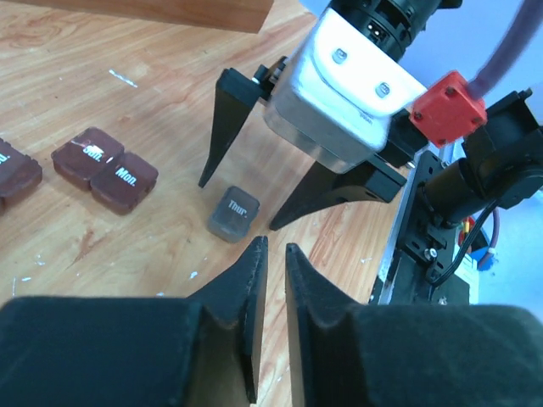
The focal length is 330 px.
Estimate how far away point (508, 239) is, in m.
0.477
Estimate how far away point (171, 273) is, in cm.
22.7
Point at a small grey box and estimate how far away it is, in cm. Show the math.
Location: (234, 214)
Opposite edges: (220, 238), (248, 193)
Span in the image = √((248 - 220)² + (238 - 193)²) = 53 px
Actual span ≈ 4.1 cm
Depth = focal length · actual span / span in the image = 330 · 4.1 / 53 = 25.5 cm
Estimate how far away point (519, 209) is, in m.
0.545
